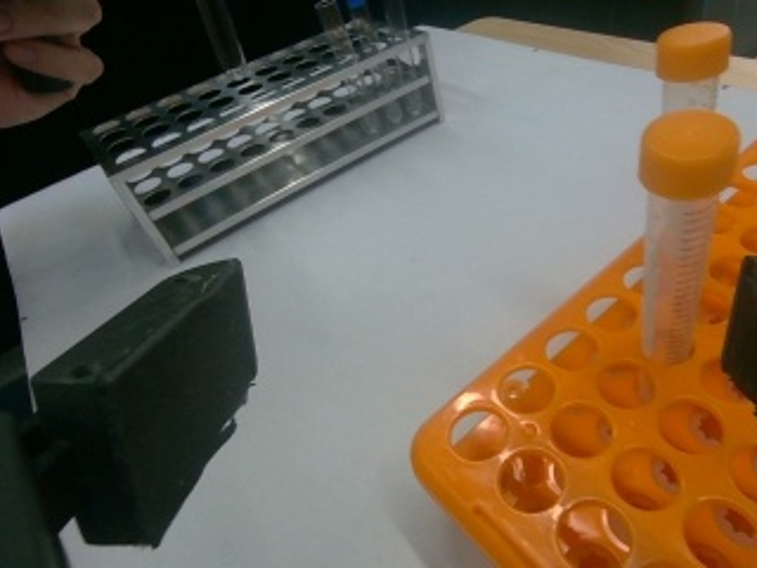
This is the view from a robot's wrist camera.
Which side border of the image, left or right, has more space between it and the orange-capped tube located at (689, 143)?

left

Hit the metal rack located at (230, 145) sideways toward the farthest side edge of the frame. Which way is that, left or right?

right

